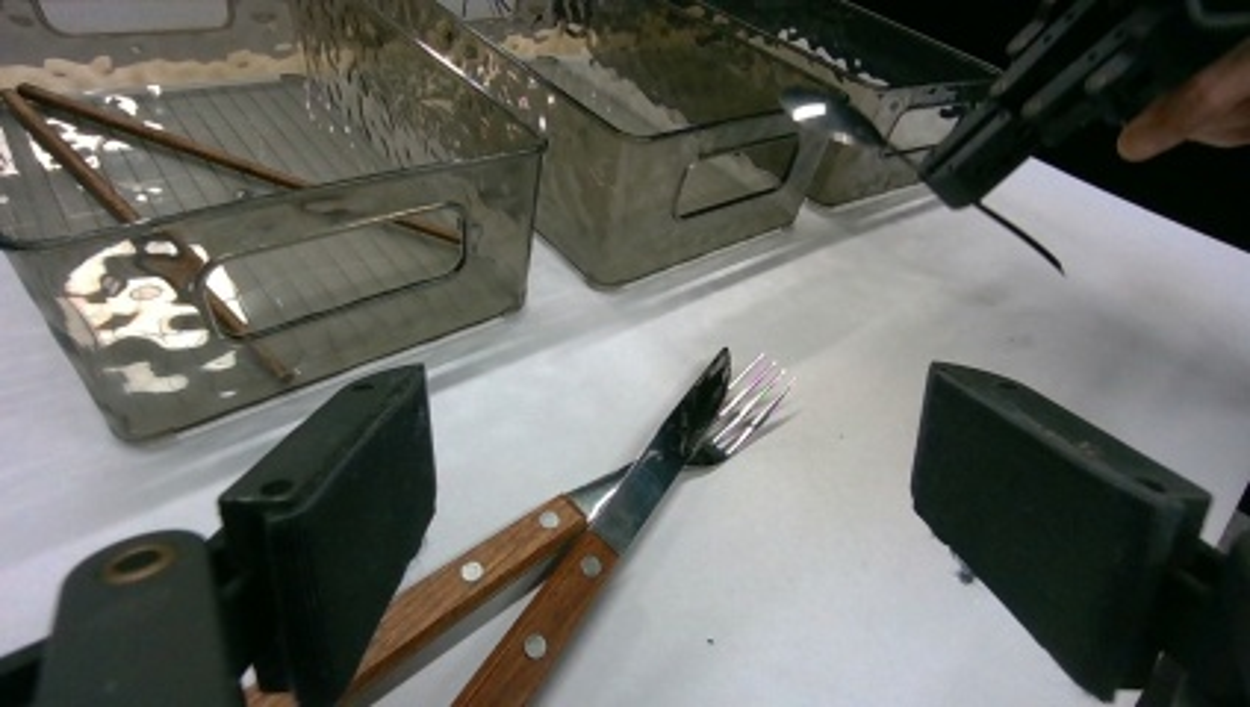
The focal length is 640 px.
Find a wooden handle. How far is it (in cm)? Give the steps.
Pixel: (543, 625)
Edges: (522, 616), (562, 646)
Span in pixels = √((562 - 522)² + (646 - 616)²) = 50 px
True span ≈ 1.3 cm
Distance = focal length × true span / span in pixels = 640 × 1.3 / 50 = 16.6 cm
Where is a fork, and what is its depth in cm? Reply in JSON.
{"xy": [517, 552], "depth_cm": 18.1}
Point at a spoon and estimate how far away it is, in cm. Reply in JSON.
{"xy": [821, 110], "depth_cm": 25.7}
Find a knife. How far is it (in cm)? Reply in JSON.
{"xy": [608, 525], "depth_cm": 19.4}
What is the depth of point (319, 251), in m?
0.28
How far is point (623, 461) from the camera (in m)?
0.23
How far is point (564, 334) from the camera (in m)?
0.27
